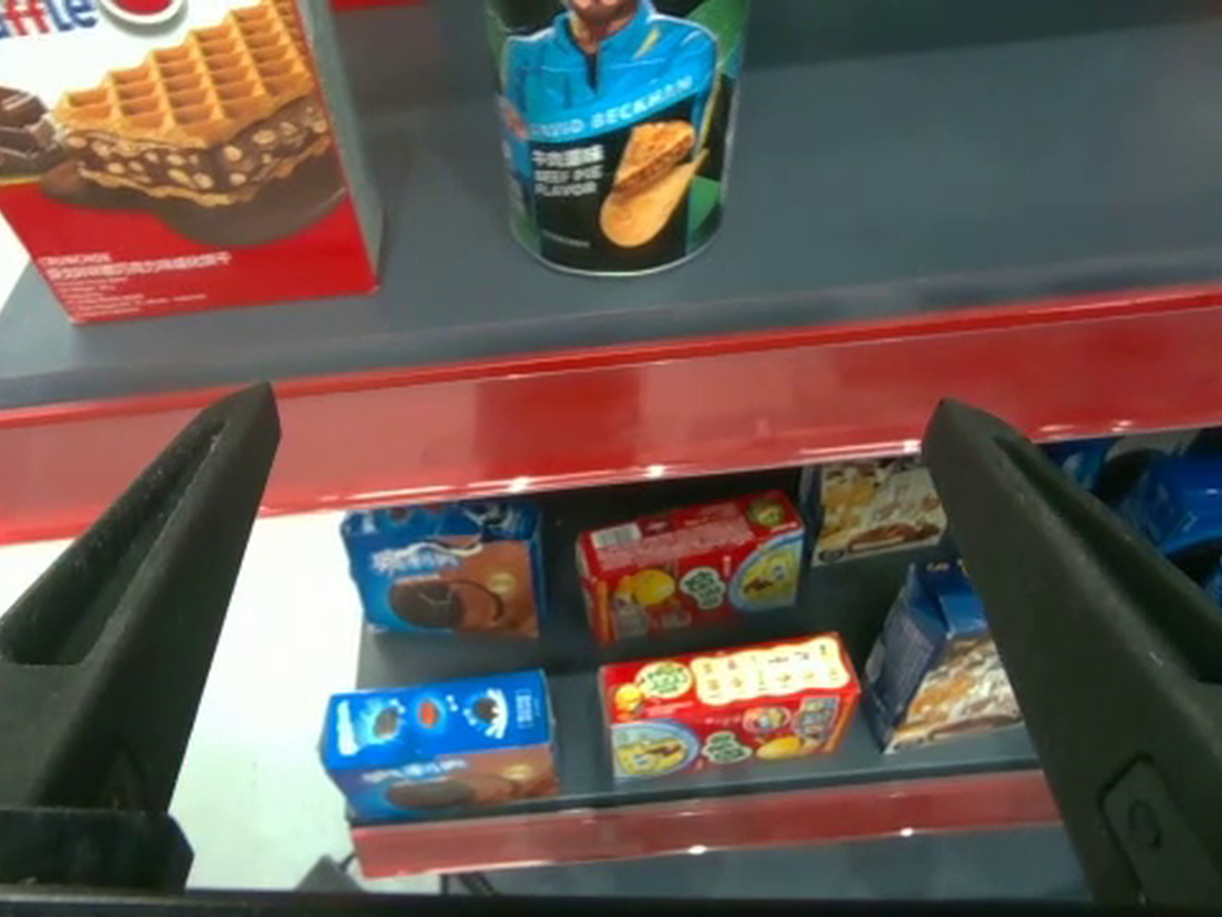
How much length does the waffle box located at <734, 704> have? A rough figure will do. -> Roughly 144 mm at its longest.
